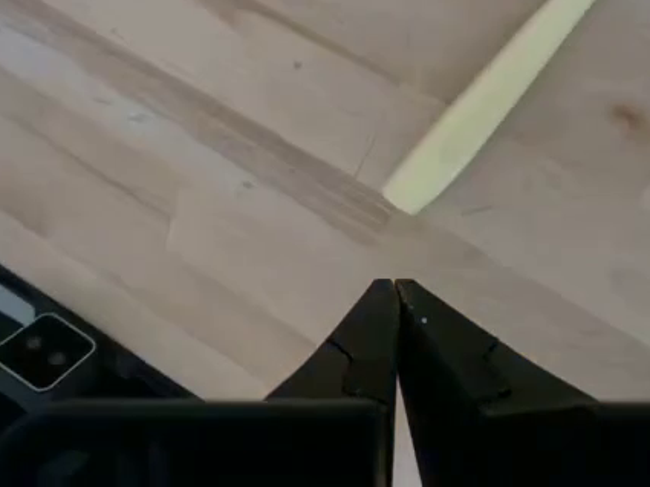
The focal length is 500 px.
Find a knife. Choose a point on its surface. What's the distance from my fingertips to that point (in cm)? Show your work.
Where the fingertips would meet: pixel (390, 298), depth ≈ 10.9 cm
Knife: pixel (511, 84), depth ≈ 17.3 cm
Ahead = object depth − fingertip depth = 17.3 − 10.9 = 6.4 cm
Right of the fingertips ≈ 4.8 cm
Down from the fingertips ≈ -6.4 cm
Straight-line distance = √(ahead² + right² + down²) = √(6.4² + 4.8² + (-6.4)²) = 10.2 cm
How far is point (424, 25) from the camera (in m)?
0.182
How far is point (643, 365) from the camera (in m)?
0.202
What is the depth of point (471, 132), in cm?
18.5
